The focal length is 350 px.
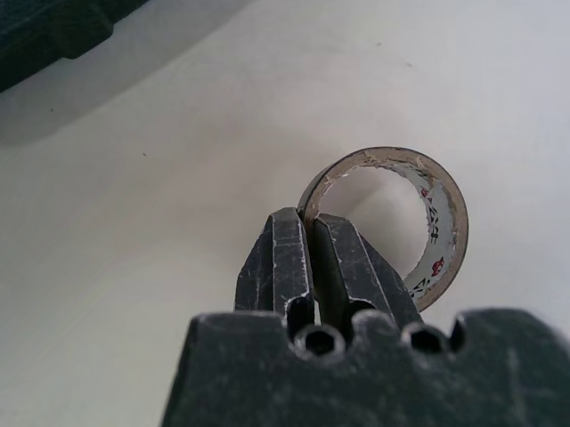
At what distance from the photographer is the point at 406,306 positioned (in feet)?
0.212

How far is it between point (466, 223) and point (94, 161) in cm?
13.1

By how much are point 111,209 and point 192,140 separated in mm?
39

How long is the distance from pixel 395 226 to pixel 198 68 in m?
0.097

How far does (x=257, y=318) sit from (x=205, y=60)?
11.5 centimetres

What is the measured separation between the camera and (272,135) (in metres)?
0.136

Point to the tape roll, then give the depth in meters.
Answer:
[392, 223], 0.126 meters

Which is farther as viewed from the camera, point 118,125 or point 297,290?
point 118,125

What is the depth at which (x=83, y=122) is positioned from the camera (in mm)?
132

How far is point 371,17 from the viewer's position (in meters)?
0.148

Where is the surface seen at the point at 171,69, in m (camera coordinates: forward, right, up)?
(0.138, -0.043, 0.056)

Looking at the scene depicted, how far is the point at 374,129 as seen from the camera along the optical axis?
138mm

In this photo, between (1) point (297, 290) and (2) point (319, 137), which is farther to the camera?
(2) point (319, 137)

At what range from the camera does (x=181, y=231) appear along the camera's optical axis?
0.423ft

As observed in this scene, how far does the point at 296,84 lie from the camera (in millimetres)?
140

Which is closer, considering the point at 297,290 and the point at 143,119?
the point at 297,290

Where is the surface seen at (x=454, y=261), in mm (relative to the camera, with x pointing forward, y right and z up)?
(109, 55, -16)

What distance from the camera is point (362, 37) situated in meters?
0.146
